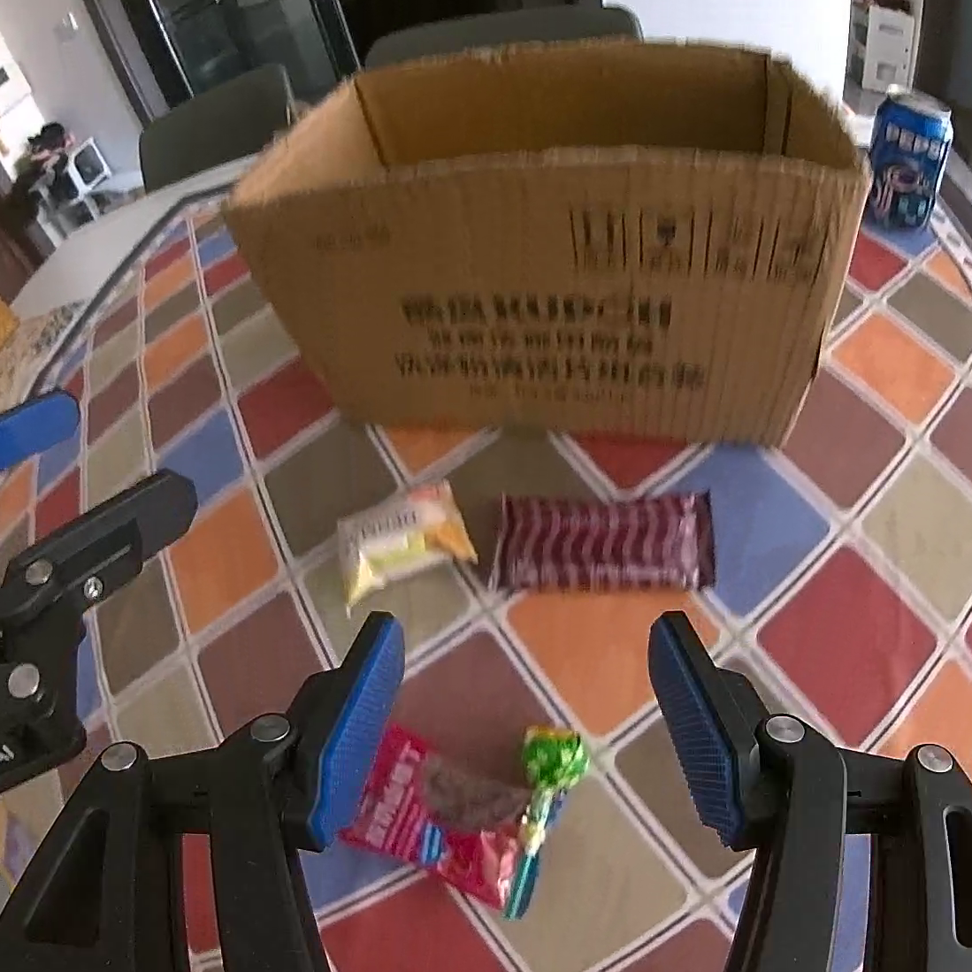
The straight-line distance between the green lollipop near (550, 778) and the pink snack pack near (431, 805) is 4.6 cm.
Seen from the camera, of the table near (914, 521) and the green lollipop near (550, 778) the further one is the table.
Measured end to end, the dark red striped bar near (601, 543) is approximately 9.2 cm.
Between the pink snack pack near (431, 805) and the yellow snack bag near (398, 543), the more distant from the lens is the yellow snack bag.
In this image, the depth of the cardboard box near (563, 256) is roughly 16.8 cm.
